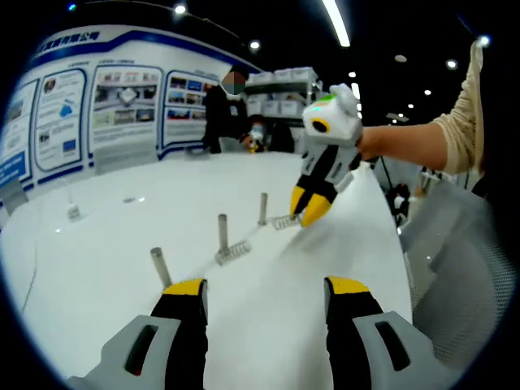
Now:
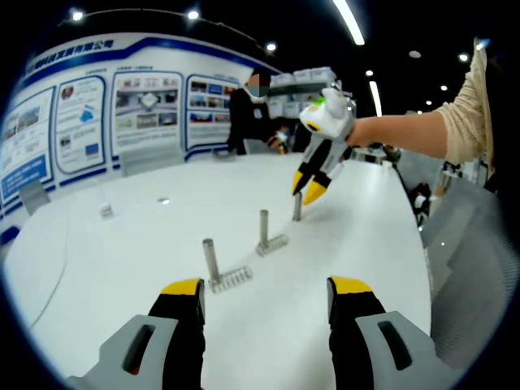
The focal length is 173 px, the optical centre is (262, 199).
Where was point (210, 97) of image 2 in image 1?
[189, 93]
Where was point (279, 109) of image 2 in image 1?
[258, 107]
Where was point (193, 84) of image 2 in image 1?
[173, 79]
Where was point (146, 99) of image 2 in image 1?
[125, 94]
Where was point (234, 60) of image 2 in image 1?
[216, 57]
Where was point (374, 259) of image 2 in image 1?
[347, 268]
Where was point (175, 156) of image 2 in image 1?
[150, 154]
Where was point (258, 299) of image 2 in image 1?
[214, 314]
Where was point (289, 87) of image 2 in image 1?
[269, 86]
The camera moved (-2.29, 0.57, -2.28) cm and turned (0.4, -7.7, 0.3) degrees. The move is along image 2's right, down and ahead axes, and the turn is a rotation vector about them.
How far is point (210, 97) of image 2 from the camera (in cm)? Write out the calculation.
Same point in image 1: (189, 93)
Lens distortion: too large to triangulate
Estimated depth ~ 211.6 cm
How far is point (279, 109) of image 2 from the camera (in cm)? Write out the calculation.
Same point in image 1: (258, 107)
Lens distortion: too large to triangulate
Estimated depth ~ 255.6 cm
